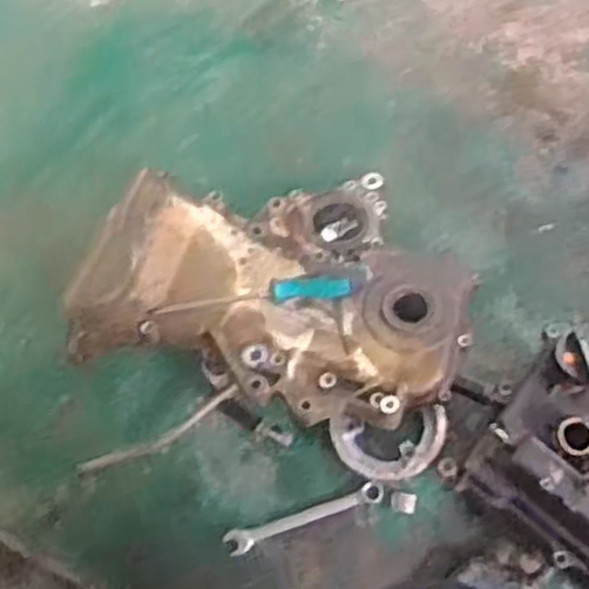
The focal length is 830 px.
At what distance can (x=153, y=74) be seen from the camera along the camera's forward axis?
3.542 feet

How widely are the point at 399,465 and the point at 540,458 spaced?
0.161 m

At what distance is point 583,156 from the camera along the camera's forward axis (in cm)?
101.8

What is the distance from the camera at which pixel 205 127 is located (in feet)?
3.464

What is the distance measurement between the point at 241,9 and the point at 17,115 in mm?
318

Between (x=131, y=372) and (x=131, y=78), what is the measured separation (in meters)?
0.390

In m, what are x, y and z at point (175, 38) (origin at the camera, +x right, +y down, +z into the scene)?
(-0.153, -0.334, 1.089)

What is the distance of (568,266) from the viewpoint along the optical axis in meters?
0.976

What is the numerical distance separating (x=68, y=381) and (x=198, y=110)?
0.372 m

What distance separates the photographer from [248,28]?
3.595 feet

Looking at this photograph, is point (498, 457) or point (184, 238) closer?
point (498, 457)

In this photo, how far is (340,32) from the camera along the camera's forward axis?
109.3 cm

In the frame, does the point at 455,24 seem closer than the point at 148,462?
No

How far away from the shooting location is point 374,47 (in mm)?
1083

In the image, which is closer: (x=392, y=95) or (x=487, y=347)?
(x=487, y=347)

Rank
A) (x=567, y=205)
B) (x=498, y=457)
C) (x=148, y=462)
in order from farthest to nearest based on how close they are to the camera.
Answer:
(x=567, y=205) > (x=148, y=462) > (x=498, y=457)

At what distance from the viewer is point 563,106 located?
105.5cm

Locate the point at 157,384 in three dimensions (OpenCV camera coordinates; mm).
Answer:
(-149, 98, 932)

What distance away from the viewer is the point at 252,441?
2.928 ft

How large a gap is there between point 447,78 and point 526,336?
14.12 inches

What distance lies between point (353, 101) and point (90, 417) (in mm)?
505

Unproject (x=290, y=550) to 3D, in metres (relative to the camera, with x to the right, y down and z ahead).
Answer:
(-0.003, 0.262, 0.856)

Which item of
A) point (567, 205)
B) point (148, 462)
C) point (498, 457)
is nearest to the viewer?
point (498, 457)
